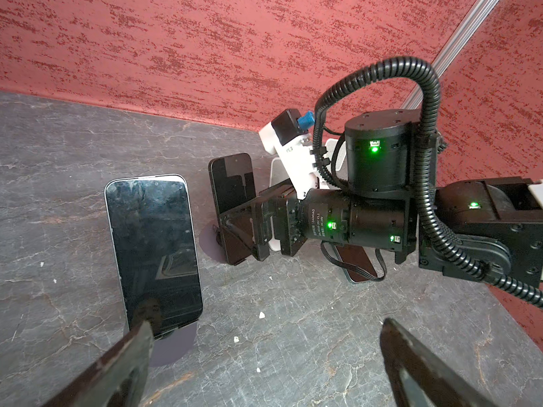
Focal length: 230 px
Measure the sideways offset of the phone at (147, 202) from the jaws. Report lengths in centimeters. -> 11.0 centimeters to the left
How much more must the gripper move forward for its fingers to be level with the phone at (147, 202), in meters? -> ~0.134 meters
